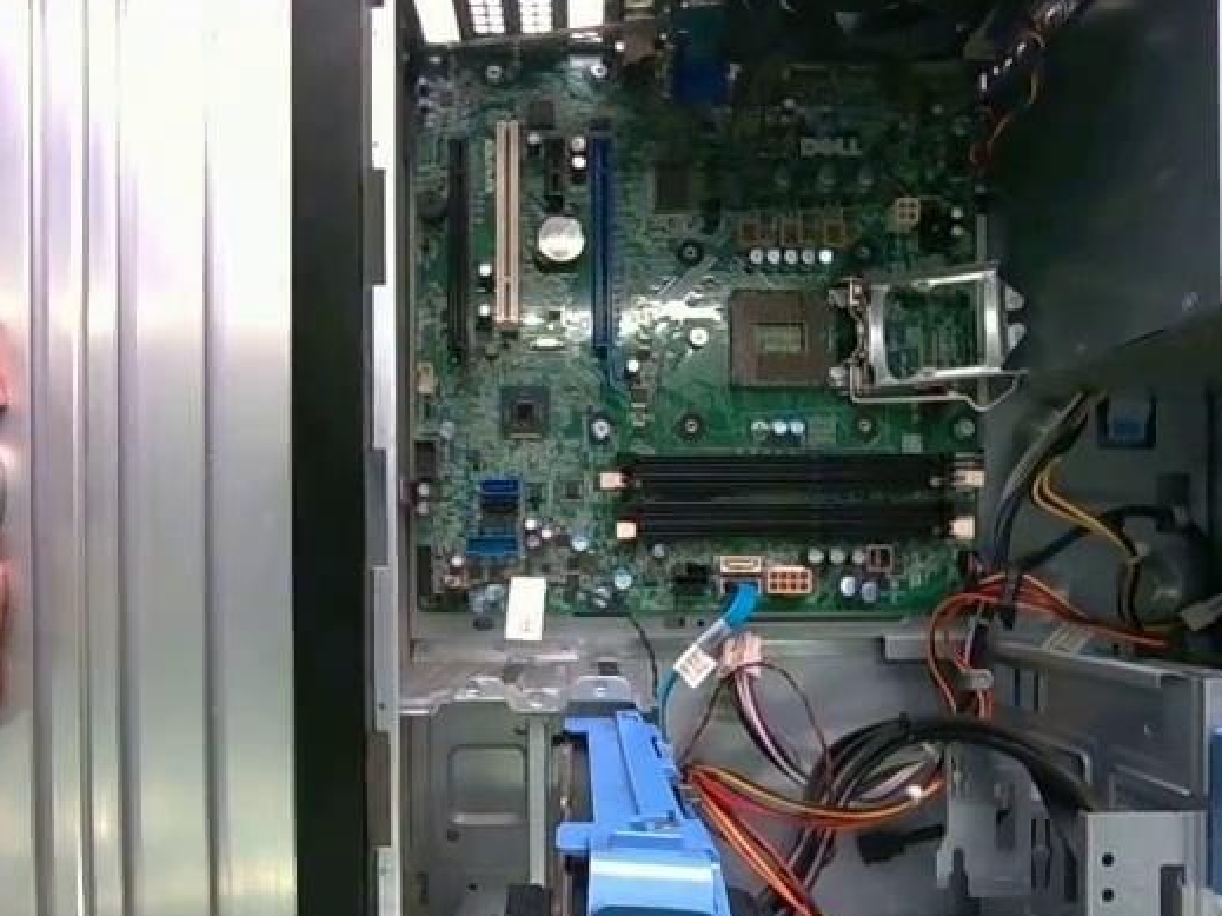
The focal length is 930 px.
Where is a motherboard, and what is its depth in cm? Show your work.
Location: (643, 436)
Opposite edges: (693, 611), (699, 86)
Size in the image = √((699 - 693)² + (611 - 86)²) = 525 px
Physical size ≈ 22.7 cm
Depth = focal length · physical size / size in the image = 930 · 22.7 / 525 = 40.2 cm
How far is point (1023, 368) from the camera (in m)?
0.37
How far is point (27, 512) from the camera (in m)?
0.42
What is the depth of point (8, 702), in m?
0.42
